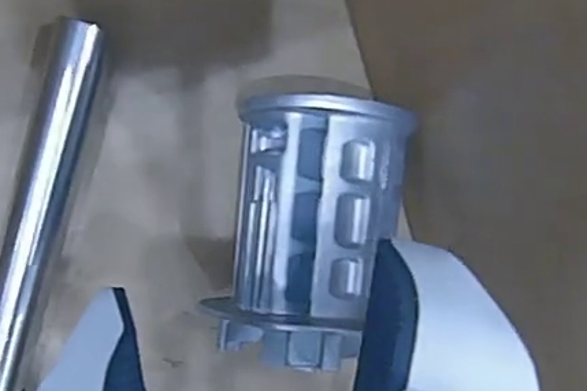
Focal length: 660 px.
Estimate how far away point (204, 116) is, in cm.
19.1
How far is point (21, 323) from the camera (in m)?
0.18
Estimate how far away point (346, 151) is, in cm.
15.7
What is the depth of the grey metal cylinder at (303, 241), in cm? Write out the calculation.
Real size: about 6.6 cm
Edge pixels: (280, 365), (332, 94)
Size in pixels = sqrt((332 - 280)^2 + (365 - 94)^2) = 276 px
Depth = focal length * real size / size in pixels = 660 * 6.6 / 276 = 15.8 cm
